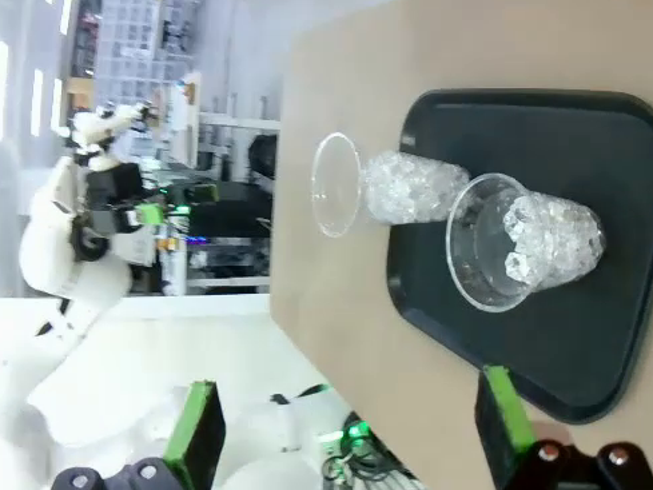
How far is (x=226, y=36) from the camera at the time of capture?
452.1cm

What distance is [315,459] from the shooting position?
2.805ft

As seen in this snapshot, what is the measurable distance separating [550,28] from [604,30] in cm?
6.4

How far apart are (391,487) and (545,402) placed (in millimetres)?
521

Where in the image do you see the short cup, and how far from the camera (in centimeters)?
(525, 243), 31.8 centimeters

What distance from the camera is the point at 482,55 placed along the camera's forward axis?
48.0 centimetres

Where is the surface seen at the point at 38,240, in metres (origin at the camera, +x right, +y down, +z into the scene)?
(-0.353, -0.004, 0.525)

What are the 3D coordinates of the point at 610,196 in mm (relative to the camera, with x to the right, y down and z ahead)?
(226, -37, 341)

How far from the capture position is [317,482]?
0.845 m

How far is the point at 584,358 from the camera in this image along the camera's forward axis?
36.7 centimetres

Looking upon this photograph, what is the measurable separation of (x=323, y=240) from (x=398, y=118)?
0.355 metres

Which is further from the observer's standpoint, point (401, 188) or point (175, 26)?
point (175, 26)

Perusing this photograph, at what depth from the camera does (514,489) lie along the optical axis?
0.081 m

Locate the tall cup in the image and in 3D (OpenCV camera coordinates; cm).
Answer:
(406,186), at (6.9, -5.0, 41.4)

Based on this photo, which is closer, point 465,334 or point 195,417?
point 195,417

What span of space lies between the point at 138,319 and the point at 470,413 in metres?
1.420

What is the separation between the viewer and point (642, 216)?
31.2 cm

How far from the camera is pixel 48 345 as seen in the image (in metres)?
0.675

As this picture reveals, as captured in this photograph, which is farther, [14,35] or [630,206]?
[14,35]
